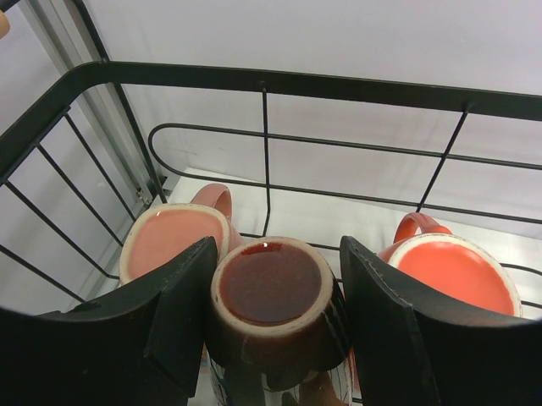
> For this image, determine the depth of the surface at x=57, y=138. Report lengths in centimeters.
25.0 cm
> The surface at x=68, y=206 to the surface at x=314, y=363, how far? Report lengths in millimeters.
262 mm
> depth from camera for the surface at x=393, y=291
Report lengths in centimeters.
8.5 cm
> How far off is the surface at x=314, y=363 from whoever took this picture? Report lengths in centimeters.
9.8 cm
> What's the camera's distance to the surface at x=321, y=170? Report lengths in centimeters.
28.7 cm
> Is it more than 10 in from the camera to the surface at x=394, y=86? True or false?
false
